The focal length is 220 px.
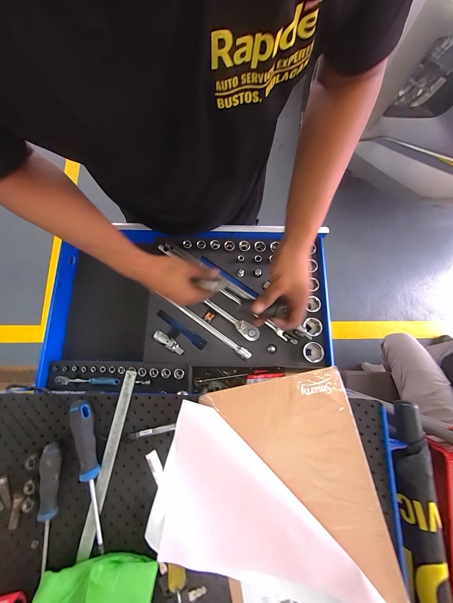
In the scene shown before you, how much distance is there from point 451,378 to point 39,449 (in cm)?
116.9

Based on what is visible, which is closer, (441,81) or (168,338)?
(168,338)

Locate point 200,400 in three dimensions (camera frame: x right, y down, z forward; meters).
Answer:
(-0.043, 0.163, 0.359)

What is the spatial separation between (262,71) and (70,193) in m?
0.311

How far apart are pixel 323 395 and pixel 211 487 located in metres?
0.221

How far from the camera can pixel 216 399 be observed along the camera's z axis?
1.184 ft

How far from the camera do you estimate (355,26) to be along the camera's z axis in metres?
0.260

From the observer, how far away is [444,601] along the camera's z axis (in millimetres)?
329

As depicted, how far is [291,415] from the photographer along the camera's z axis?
0.355 m

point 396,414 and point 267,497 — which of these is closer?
point 267,497

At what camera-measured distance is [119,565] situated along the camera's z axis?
0.296 meters

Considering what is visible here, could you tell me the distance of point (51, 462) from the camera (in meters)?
0.320

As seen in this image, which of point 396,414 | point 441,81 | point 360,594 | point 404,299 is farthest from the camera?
point 404,299

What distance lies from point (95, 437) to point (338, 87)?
23.89 inches

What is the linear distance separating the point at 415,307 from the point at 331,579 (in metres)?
1.544

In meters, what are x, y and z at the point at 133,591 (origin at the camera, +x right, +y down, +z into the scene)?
(-0.121, 0.379, 0.285)

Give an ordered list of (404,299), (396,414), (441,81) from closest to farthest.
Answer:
1. (396,414)
2. (441,81)
3. (404,299)

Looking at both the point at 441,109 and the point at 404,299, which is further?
the point at 404,299

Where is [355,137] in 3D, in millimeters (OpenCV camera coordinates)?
(177, -226, 301)

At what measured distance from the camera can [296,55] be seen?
18.6 cm

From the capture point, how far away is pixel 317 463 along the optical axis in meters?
0.334

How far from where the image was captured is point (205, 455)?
0.335m

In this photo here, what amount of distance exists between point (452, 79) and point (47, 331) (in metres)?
1.377
